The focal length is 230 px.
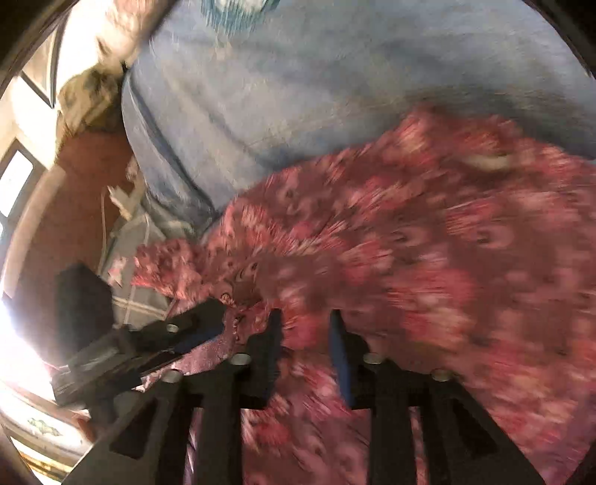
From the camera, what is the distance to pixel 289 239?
24.9 cm

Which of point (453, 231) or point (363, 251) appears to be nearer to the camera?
point (453, 231)

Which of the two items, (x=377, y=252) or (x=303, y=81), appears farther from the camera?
(x=303, y=81)

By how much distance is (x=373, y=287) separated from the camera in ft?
0.470

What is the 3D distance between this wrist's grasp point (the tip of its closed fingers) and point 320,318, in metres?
0.028

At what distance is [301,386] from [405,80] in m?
0.278

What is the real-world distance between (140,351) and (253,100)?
11.40 inches

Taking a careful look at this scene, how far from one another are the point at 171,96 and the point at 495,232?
0.459 metres

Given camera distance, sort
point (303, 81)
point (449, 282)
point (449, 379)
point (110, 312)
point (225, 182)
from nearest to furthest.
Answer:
point (449, 379) < point (449, 282) < point (110, 312) < point (303, 81) < point (225, 182)

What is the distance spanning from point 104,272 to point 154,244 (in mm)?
183

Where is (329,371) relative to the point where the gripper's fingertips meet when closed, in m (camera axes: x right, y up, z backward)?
(0.017, -0.040, -0.006)

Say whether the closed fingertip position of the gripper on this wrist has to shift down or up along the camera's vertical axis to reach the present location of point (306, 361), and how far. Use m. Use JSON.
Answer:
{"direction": "down", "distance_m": 0.038}

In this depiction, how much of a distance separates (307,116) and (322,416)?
28.6 centimetres

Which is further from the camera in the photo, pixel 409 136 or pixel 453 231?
pixel 409 136

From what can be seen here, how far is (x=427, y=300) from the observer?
4.66 inches

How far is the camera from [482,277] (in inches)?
4.07

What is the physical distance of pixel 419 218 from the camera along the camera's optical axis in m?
0.157

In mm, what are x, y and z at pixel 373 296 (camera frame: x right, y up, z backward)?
(45, -27, -140)

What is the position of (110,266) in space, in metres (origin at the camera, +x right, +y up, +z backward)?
(-0.460, -0.027, -0.409)

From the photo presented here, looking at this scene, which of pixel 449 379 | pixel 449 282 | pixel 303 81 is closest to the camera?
pixel 449 379

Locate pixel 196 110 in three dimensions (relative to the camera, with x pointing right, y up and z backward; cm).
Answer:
(-16.5, 22.6, -28.0)

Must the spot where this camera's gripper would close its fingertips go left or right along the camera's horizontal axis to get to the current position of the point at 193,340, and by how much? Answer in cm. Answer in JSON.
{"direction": "left", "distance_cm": 7.1}

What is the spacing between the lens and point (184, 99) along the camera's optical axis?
271mm

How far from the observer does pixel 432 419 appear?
0.162 feet

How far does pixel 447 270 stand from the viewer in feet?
0.392

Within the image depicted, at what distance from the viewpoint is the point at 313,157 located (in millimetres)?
265

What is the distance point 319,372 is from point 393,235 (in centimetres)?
11.4
